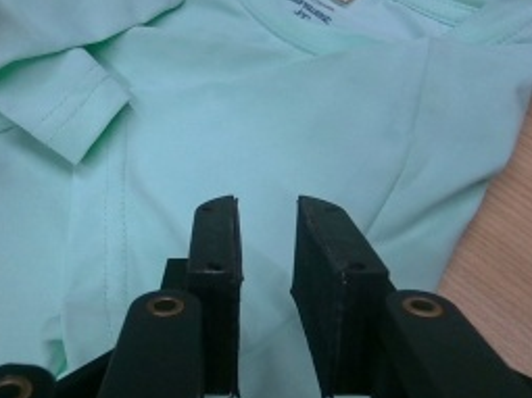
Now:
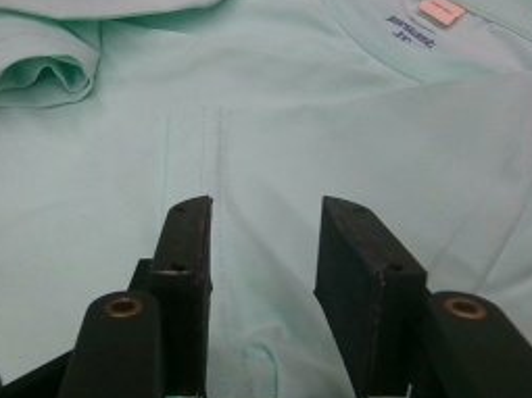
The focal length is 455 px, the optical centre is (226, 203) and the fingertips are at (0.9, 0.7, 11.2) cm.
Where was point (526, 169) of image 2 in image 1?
[406, 130]
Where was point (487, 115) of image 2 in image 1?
[372, 82]
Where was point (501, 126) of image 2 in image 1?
[385, 91]
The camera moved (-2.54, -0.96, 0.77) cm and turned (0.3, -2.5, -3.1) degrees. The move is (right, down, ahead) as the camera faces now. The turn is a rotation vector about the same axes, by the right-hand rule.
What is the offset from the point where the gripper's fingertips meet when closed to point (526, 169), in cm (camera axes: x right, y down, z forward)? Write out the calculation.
Match in image 1: (406, 130)
Lens distortion: small
Without the rotation = (406, 130) rotated by (-0.3, 2.5, 3.1) degrees = (433, 142)
Disparity in x = 433 - 526 = -93 px
Pixels from centre = 433 - 226 = 207 px
Depth = (focal length * move right - pixels from centre * move ahead) / disparity = (455 * (-2.54) - 207 * 0.77) / (-93) = (-1155.7 - 159.39) / (-93) = -1315.09 / (-93) = 14.1 cm
Right of the camera = (x - centre x) * depth / focal length = (526 - 226) * 14.1 / 455 = 9.3 cm
Down from the camera = (y - centre y) * depth / focal length = (169 - 203) * 14.1 / 455 = -1.1 cm
Offset = (right, down, depth) - fingertips = (9.3, -1.1, 14.1) - (0.9, 0.7, 11.2) = (8.4, -1.8, 2.9) cm
Between the fingers? no
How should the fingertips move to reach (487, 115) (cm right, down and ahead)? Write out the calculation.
Match in image 1: (372, 82)
Lens distortion: small
Without the rotation = (372, 82) rotated by (-0.3, 2.5, 3.1) degrees = (400, 91)
Disparity in x = 400 - 487 = -87 px
Pixels from centre = 400 - 226 = 174 px
Depth = (focal length * move right - pixels from centre * move ahead) / disparity = (455 * (-2.54) - 174 * 0.77) / (-87) = (-1155.7 - 133.98) / (-87) = -1289.68 / (-87) = 14.8 cm
Right of the camera = (x - centre x) * depth / focal length = (487 - 226) * 14.8 / 455 = 8.5 cm
Down from the camera = (y - centre y) * depth / focal length = (115 - 203) * 14.8 / 455 = -2.9 cm
Offset = (right, down, depth) - fingertips = (8.5, -2.9, 14.8) - (0.9, 0.7, 11.2) = (7.6, -3.6, 3.6) cm
Between the fingers? no
